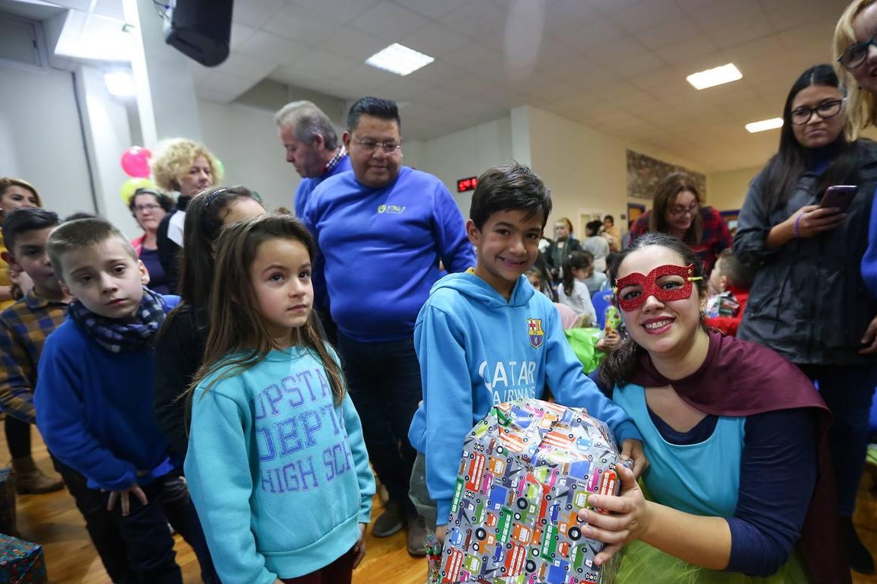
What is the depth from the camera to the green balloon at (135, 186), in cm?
313.9
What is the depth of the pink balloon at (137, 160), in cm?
356.4
